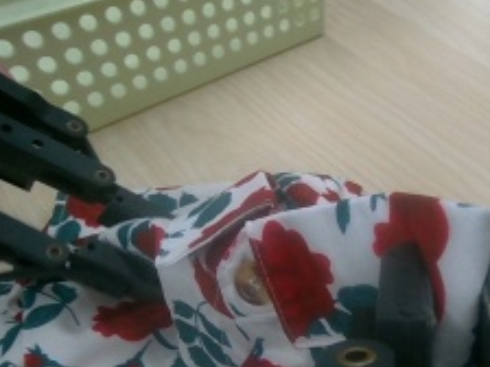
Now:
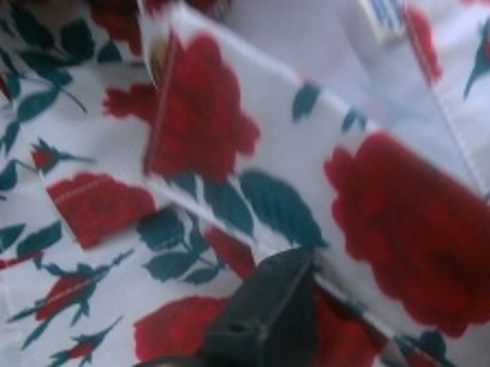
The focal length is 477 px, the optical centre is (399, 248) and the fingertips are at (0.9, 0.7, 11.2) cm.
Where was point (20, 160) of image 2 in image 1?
[13, 362]
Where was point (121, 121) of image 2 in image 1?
[105, 337]
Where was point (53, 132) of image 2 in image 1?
[49, 340]
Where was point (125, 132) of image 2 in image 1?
[106, 346]
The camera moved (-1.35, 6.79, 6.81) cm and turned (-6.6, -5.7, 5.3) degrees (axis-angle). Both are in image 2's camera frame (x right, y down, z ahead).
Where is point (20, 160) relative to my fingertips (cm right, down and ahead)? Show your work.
In image 1: (13, 362)
Lens distortion: small
Without the rotation = (13, 362) rotated by (6.6, 5.7, -5.3) degrees = (102, 329)
Disparity in y = 329 - 160 = 169 px
Pixels from centre = 329 - 248 = 81 px
Depth = (focal length * move down - pixels from centre * move ahead) / disparity = (477 * 6.79 - 81 * 6.81) / 169 = (3238.83 - 551.61) / 169 = 2687.22 / 169 = 15.9 cm
Right of the camera ≈ -12.8 cm
Down from the camera ≈ -3.0 cm
Offset = (right, down, depth) - fingertips = (-12.8, -3.0, 15.9) - (0.9, 0.7, 11.2) = (-13.7, -3.7, 4.7) cm
Between the fingers? no
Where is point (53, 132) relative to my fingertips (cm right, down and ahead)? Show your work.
In image 1: (49, 340)
Lens distortion: small
Without the rotation = (49, 340) rotated by (6.6, 5.7, -5.3) degrees = (129, 307)
Disparity in y = 307 - 132 = 175 px
Pixels from centre = 307 - 248 = 59 px
Depth = (focal length * move down - pixels from centre * move ahead) / disparity = (477 * 6.79 - 59 * 6.81) / 175 = (3238.83 - 401.79) / 175 = 2837.04 / 175 = 16.2 cm
Right of the camera ≈ -11.9 cm
Down from the camera ≈ -4.0 cm
Offset = (right, down, depth) - fingertips = (-11.9, -4.0, 16.2) - (0.9, 0.7, 11.2) = (-12.8, -4.7, 5.0) cm
Between the fingers? no
